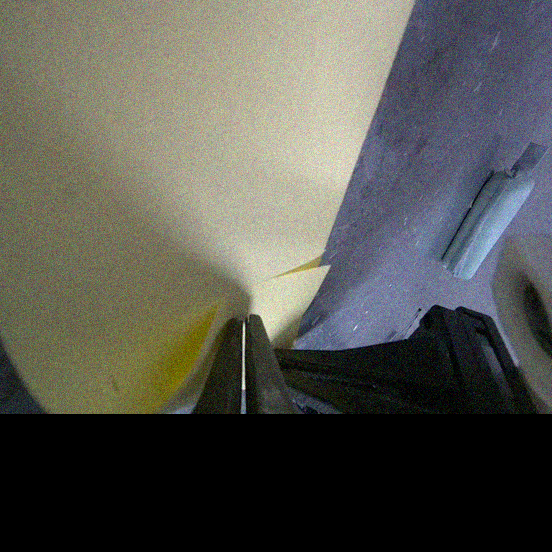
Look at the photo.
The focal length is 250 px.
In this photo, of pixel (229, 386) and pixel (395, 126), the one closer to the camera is pixel (229, 386).
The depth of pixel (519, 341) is 8.8 centimeters.
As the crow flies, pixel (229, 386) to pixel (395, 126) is 10.9 centimeters.
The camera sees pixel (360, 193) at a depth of 12.2 centimeters.
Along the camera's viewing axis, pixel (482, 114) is 20.8 centimeters out.
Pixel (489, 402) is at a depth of 11.0 centimeters.
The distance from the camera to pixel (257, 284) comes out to 9.2 centimeters.
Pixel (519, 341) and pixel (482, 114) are 17.9 centimeters apart.
